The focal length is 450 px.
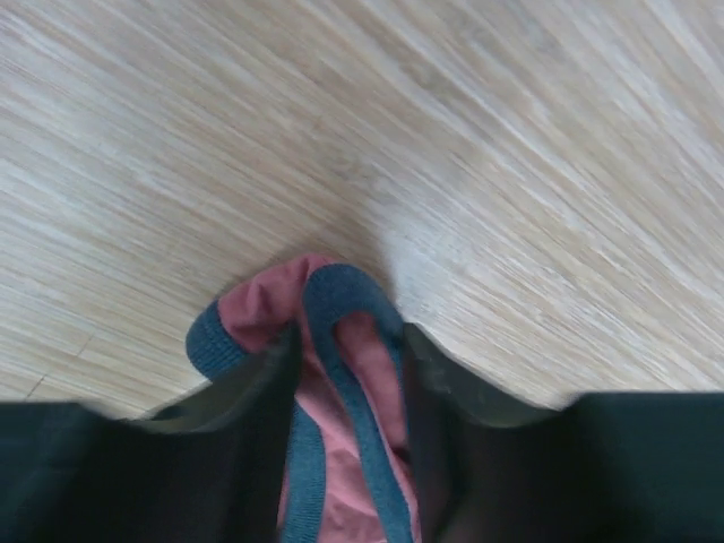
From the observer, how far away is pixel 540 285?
171 mm

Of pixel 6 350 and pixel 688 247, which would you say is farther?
pixel 688 247

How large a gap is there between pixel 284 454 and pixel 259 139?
0.287 ft

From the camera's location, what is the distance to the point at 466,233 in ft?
0.510

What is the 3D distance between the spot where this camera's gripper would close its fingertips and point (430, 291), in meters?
0.034

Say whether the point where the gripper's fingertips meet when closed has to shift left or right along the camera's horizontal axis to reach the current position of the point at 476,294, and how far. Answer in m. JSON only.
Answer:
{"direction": "right", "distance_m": 0.046}

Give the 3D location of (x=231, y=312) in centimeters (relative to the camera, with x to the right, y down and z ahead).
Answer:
(-4.1, 1.2, 13.9)

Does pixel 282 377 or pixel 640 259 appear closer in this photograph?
pixel 282 377

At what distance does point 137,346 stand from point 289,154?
8.7 cm

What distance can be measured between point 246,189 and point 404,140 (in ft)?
0.168

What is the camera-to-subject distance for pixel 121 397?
164 mm

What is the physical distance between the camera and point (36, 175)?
0.412 feet

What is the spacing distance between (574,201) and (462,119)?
53 mm

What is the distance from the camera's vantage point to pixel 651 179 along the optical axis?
157mm

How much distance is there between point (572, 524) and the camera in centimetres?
3.9

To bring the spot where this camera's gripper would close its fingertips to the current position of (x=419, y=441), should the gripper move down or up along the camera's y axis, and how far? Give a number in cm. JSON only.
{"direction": "down", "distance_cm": 2.1}

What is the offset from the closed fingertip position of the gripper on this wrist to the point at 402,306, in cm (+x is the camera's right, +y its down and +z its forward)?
(1.8, -0.6, 1.6)

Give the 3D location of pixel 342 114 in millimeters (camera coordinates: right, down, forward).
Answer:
(-6, -47, 131)

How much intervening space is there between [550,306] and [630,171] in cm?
5.7

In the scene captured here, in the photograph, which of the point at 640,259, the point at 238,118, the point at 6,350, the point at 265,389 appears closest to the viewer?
the point at 265,389

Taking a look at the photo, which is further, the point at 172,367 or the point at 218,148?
the point at 172,367

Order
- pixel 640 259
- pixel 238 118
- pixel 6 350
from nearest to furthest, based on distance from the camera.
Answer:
pixel 238 118
pixel 6 350
pixel 640 259

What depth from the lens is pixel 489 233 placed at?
157 mm

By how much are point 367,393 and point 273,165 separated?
3.19 inches

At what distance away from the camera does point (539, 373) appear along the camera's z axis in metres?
0.192

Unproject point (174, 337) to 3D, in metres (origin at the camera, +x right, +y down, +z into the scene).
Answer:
(-0.066, 0.022, 0.156)

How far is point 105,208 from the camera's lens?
13.2 cm
